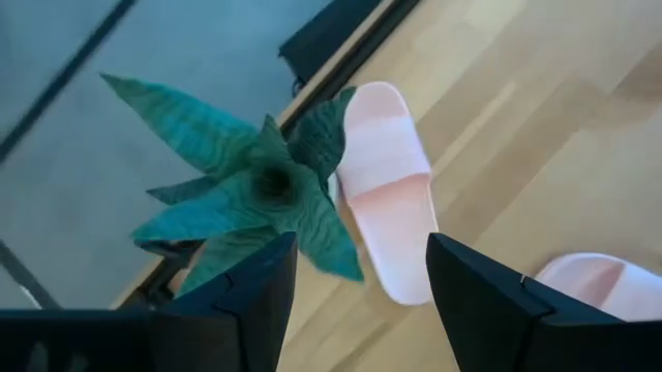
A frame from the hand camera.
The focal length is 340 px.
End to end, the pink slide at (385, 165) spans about 0.25 m.
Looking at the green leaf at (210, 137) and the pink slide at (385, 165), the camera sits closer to the green leaf.
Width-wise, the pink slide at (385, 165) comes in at 0.09 m.
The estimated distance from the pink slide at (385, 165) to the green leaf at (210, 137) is 0.18 m.
